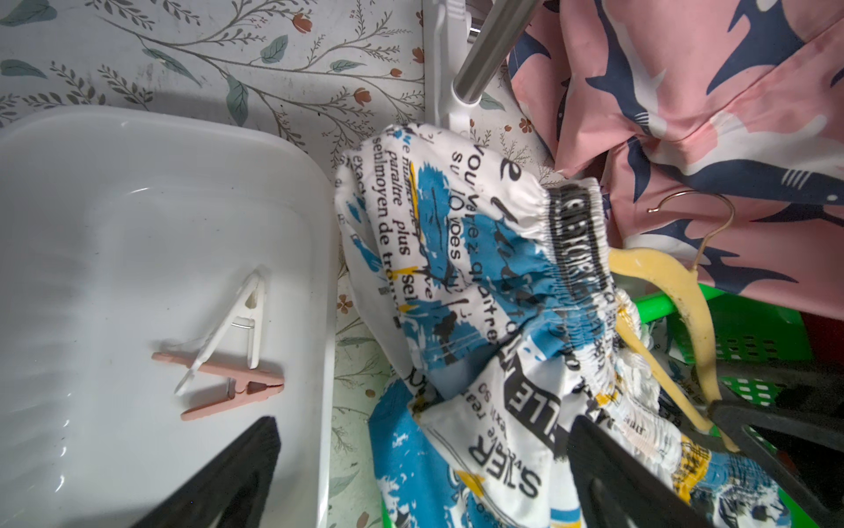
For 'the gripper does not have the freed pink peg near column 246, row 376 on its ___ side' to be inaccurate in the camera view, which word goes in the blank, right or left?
left
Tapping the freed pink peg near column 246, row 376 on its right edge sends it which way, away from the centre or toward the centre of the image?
away from the centre
